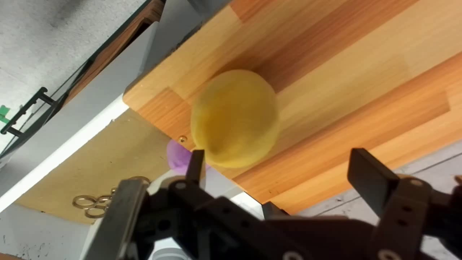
**What's the grasp width for the plushy, in cm? Roughly is fine. Digits only.**
6

**What's the camera depth reading for the plushy, in cm? Roughly is fine. Digits only.**
16

